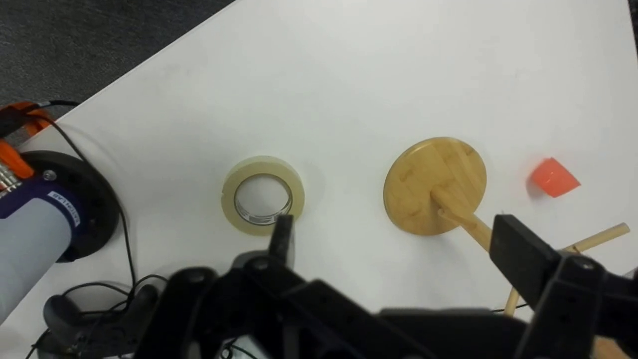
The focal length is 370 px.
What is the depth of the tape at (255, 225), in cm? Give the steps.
True size ≈ 11.8 cm
Edge pixels: (225, 216), (296, 173)
Size in the image = √((296 - 225)² + (216 - 173)²) = 83 px
Distance from the camera = focal length · true size / size in the image = 370 · 11.8 / 83 = 52.6 cm
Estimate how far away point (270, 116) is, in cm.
49.3
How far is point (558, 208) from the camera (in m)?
0.625
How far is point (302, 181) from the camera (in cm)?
53.8
